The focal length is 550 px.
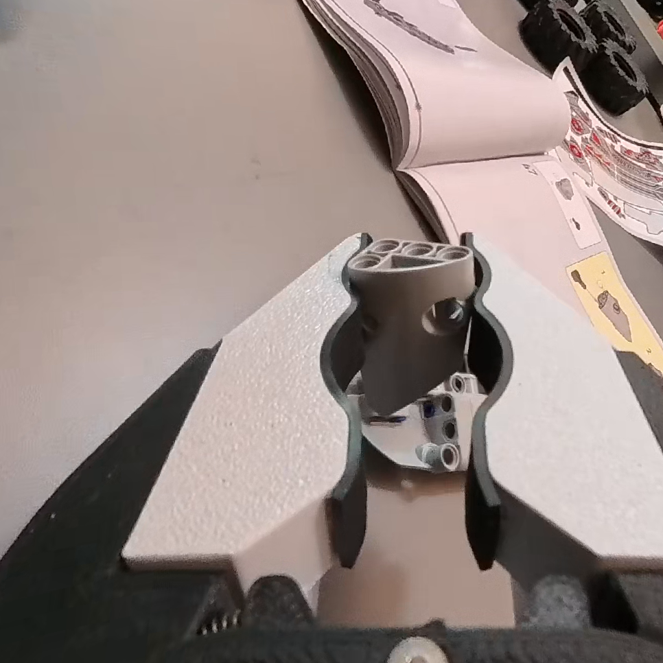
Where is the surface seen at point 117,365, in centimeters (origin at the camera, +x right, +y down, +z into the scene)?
(-5.0, 0.7, 14.6)

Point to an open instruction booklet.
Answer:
(399, 29)

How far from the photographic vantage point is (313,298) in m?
0.107

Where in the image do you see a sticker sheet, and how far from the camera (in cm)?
(620, 186), 33.7 cm

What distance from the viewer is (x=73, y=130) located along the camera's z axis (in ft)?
0.545

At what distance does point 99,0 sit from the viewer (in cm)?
18.9

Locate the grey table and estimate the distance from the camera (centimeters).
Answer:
[79,200], 15.8 centimeters

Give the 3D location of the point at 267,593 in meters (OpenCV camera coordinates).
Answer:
(-0.006, 0.027, 0.063)

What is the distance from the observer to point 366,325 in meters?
0.117

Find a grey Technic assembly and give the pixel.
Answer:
[399,314]

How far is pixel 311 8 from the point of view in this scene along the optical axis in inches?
9.41

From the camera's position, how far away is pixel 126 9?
0.632 ft

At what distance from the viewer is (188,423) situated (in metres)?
0.085

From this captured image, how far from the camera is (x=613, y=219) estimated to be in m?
0.313
